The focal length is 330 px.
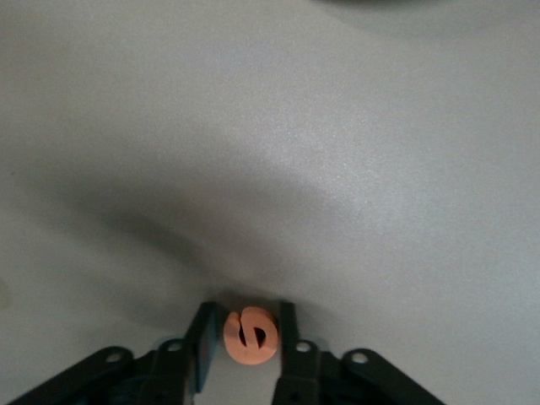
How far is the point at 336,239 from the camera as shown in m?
0.157

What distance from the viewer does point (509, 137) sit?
0.157 meters

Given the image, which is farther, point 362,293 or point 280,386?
point 362,293

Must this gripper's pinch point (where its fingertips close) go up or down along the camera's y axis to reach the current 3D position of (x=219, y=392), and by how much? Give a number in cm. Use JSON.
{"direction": "down", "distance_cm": 3.4}

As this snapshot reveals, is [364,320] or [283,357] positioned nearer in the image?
[283,357]

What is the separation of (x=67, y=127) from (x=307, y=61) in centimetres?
11.4

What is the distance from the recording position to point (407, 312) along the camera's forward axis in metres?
0.161

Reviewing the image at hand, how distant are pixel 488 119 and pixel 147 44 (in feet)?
0.540

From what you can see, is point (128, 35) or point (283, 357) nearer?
point (283, 357)

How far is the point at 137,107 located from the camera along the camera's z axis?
0.489 ft

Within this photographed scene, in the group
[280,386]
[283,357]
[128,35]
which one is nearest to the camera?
[280,386]

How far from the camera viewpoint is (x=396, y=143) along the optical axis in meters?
0.155

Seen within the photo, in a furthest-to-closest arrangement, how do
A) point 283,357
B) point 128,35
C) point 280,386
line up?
point 128,35, point 283,357, point 280,386

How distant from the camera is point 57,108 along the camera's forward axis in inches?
5.82

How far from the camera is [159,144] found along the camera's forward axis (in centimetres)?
15.1

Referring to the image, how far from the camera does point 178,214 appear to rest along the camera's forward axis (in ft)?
0.503

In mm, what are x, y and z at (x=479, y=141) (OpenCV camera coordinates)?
(100, -30, 157)

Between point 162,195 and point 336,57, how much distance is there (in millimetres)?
103

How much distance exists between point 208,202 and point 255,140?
3.6cm

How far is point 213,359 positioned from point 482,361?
0.136 meters

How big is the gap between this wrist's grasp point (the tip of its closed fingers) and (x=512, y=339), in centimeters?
13.3

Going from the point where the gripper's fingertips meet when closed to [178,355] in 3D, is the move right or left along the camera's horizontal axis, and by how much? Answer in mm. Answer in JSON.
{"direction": "left", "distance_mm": 22}

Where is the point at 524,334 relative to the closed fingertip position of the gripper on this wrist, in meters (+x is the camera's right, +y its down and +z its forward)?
(0.139, 0.007, 0.001)

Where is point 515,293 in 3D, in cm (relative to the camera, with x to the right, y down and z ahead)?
(12.3, 4.5, 16.3)

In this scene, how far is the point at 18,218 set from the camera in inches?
5.92

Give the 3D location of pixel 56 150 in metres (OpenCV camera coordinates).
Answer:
(-0.099, -0.025, 0.149)

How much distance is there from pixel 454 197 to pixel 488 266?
0.039 metres
